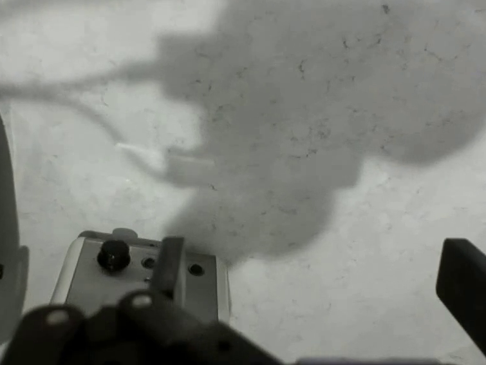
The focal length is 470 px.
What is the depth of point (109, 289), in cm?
40.7
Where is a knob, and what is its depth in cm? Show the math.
Location: (113, 255)
Edge pixels: (97, 256), (129, 256)
Apparent size = 129 - 97 = 32 px
Physical size ~ 2.8 cm
Distance = focal length * physical size / apparent size = 470 * 2.8 / 32 = 41.1 cm
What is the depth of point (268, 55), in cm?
37.9
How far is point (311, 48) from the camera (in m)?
0.377
